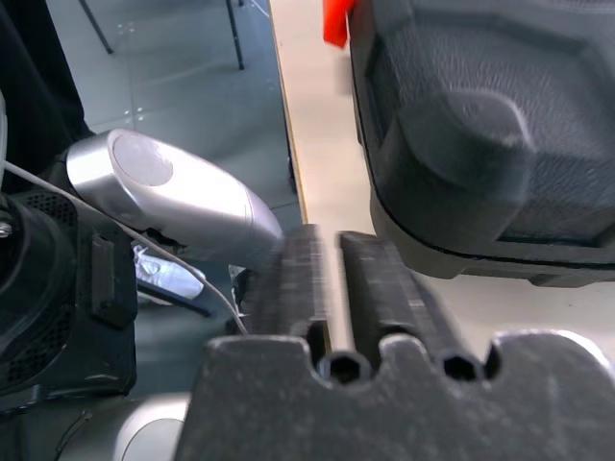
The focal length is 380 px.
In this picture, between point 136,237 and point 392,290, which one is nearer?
point 392,290

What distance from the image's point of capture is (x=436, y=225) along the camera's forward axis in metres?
0.147

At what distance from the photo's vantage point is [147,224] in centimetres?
32.9

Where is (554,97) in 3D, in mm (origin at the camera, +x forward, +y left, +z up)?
(155, -103, 54)

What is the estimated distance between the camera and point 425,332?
0.214 ft

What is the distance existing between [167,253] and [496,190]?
1.013 ft

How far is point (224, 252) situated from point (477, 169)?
12.43 inches

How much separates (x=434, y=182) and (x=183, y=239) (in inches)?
10.95

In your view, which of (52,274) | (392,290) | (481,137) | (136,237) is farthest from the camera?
(136,237)

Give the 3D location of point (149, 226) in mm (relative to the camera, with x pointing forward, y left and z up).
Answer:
(332, 132, 4)

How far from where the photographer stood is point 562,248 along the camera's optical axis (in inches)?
5.54

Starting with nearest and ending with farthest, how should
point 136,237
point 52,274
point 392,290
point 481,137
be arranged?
point 392,290 < point 481,137 < point 52,274 < point 136,237

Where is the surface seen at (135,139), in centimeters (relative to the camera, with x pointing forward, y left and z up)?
(33.0, 14.4, 7.8)

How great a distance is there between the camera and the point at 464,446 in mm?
43

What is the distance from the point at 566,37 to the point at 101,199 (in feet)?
1.029

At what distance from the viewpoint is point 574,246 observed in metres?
0.140

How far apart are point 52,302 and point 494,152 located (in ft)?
0.725

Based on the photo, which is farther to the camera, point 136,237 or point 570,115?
point 136,237

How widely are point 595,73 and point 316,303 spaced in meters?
0.171

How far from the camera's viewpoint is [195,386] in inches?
1.95

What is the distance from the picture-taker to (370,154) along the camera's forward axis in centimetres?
17.4

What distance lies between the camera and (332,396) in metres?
0.047

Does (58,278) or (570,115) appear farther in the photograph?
(58,278)
